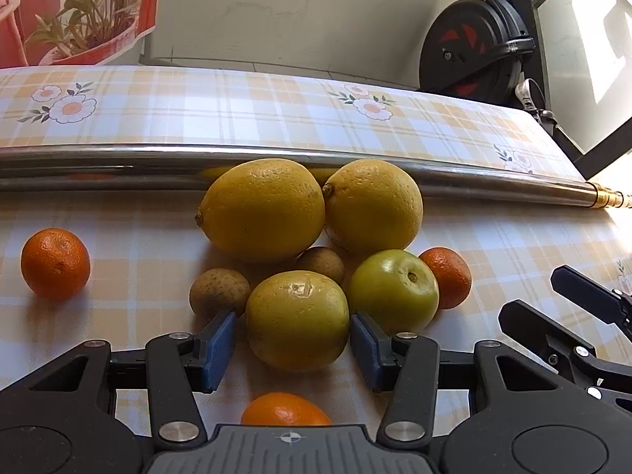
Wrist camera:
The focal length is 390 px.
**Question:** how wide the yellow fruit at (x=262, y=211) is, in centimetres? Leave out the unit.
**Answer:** 6

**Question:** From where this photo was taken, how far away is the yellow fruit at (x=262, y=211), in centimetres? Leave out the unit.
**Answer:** 18

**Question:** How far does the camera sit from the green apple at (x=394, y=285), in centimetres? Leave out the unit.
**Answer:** 17

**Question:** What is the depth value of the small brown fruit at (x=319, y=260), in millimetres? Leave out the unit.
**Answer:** 193

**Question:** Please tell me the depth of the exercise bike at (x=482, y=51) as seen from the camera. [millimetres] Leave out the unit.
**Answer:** 975

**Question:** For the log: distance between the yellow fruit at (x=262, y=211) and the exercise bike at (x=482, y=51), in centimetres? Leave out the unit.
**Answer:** 113

